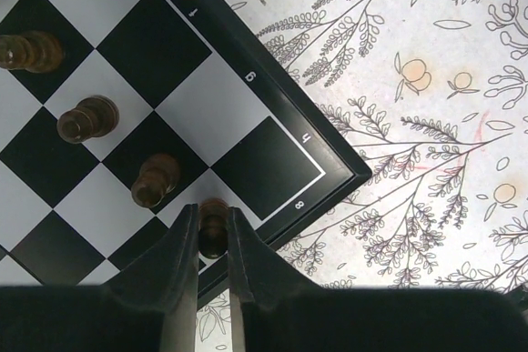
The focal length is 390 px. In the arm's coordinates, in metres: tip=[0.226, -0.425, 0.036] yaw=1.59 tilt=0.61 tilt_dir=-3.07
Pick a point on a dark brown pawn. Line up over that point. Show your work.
Dark brown pawn: pixel (213, 220)
Going straight down, the gripper lands at: (215, 214)
Gap right in the picture ≈ -0.001 m
Gap up in the picture ≈ 0.002 m
Picture right, in the arm's axes = (cos(yaw), sin(yaw)) = (cos(1.59), sin(1.59)) = (-0.019, 1.000)
Picture up, in the arm's axes = (-sin(yaw), cos(yaw)) = (-1.000, -0.019)
Move = gap right × picture right + gap up × picture up = -0.001 × (-0.019, 1.000) + 0.002 × (-1.000, -0.019) = (-0.002, -0.001) m
New position = tip + move = (0.226, -0.425) + (-0.002, -0.001) = (0.224, -0.426) m
Length of the move = √((-0.002)² + (-0.001)²) = 0.002 m
Already lined up (within 0.02 m)? 0.002 < 0.02, so yes
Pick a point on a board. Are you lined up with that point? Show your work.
Board: pixel (260, 97)
Going straight down, the gripper lands at: (215, 214)
Gap right in the picture ≈ 0.017 m
Gap up in the picture ≈ 0.044 m
Picture right, in the arm's axes = (cos(yaw), sin(yaw)) = (cos(1.59), sin(1.59)) = (-0.019, 1.000)
Picture up, in the arm's axes = (-sin(yaw), cos(yaw)) = (-1.000, -0.019)
Move = gap right × picture right + gap up × picture up = 0.017 × (-0.019, 1.000) + 0.044 × (-1.000, -0.019) = (-0.044, 0.016) m
New position = tip + move = (0.226, -0.425) + (-0.044, 0.016) = (0.182, -0.409) m
Length of the move = √((-0.044)² + 0.016²) = 0.047 m
Lined up (within 0.02 m)? 0.047 ≥ 0.02, so no
